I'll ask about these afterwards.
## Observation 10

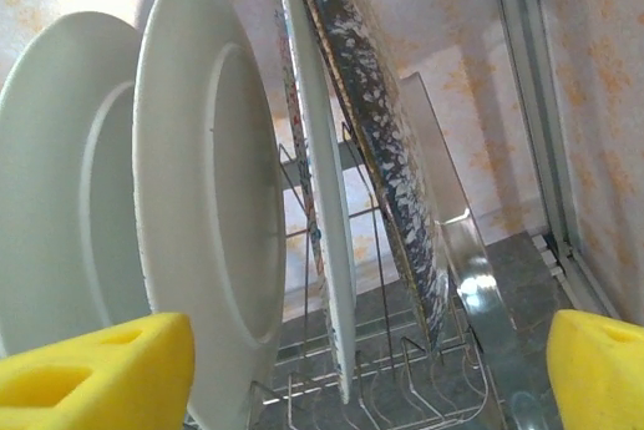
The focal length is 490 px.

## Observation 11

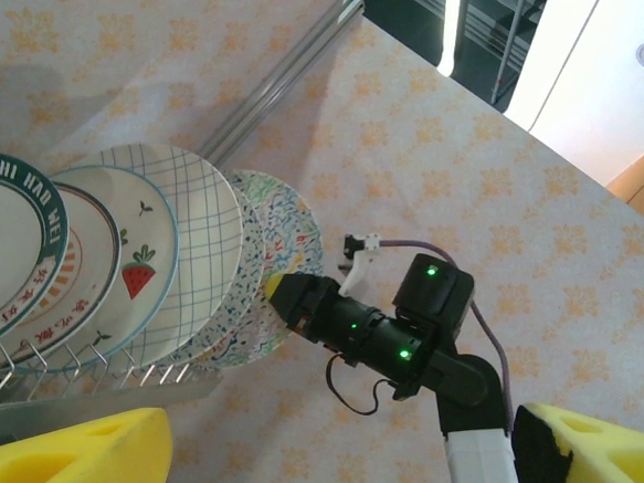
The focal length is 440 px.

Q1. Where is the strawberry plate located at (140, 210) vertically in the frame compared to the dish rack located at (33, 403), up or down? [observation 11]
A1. up

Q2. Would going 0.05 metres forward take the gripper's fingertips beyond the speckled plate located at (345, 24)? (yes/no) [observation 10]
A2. no

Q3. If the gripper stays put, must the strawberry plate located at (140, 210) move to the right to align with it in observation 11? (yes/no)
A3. yes

